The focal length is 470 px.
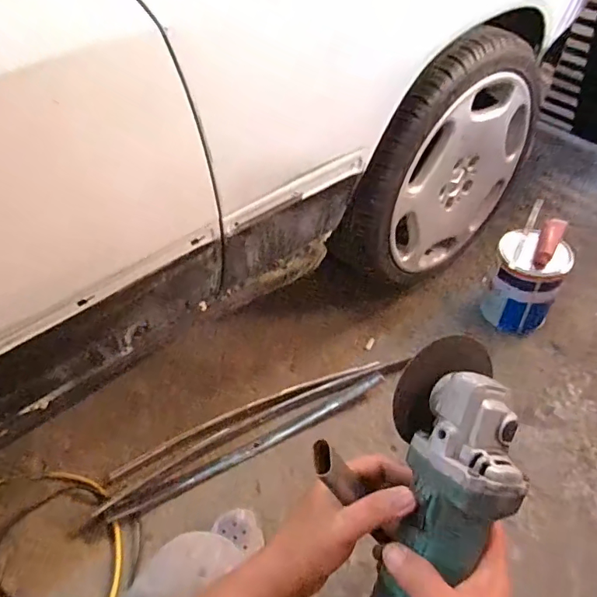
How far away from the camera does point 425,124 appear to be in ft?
3.133

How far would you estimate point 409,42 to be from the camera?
2.692 ft

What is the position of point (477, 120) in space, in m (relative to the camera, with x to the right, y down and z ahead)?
(0.393, -0.389, 1.054)

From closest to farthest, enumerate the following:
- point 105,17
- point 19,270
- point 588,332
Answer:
point 105,17 < point 19,270 < point 588,332

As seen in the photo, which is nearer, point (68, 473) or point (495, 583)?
point (495, 583)

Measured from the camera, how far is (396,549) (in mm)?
326

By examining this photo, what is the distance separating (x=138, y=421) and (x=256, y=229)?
2.005ft

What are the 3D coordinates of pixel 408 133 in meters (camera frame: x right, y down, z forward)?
(0.219, -0.329, 0.956)

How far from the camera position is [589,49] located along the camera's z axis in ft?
4.853

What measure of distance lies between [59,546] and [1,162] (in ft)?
2.554

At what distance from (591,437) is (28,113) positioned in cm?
121.8

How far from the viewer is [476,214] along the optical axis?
1341mm

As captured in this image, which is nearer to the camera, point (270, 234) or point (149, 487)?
point (270, 234)

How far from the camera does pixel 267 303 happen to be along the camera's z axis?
1249 millimetres

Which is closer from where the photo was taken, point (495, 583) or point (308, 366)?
point (495, 583)

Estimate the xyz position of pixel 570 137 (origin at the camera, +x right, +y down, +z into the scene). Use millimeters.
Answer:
(955, -563, 1689)

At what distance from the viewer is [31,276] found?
2.092 feet

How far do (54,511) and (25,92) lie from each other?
0.847 m

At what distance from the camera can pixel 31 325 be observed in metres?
0.659

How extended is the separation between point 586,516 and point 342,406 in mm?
526

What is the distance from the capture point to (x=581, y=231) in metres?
1.537

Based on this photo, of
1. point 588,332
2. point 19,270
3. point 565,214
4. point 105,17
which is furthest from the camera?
point 565,214

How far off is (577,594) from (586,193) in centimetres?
127.9
